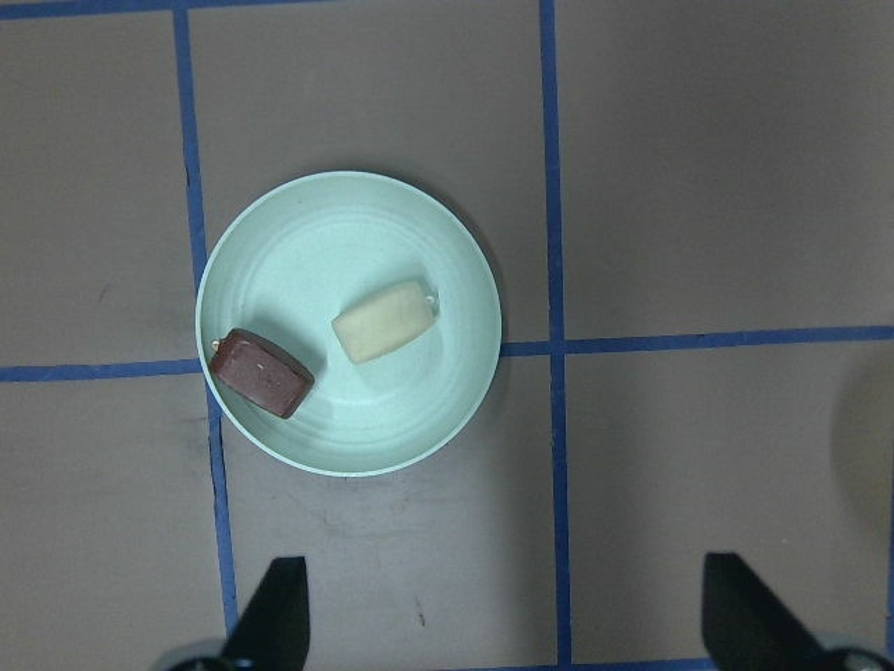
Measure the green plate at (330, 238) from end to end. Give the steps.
Actual span ≈ 20.0 cm
Edge pixels: (196, 324), (500, 324)
Span in pixels = 500 - 196 = 304 px
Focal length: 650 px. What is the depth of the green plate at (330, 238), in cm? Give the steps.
Depth = focal length * actual span / span in pixels = 650 * 20.0 / 304 = 42.8 cm
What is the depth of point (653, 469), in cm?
46.1
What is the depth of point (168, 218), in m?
0.44
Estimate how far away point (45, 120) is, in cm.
43.5
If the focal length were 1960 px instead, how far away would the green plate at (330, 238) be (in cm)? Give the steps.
Depth = focal length * actual span / span in pixels = 1960 * 20.0 / 304 = 128.9 cm
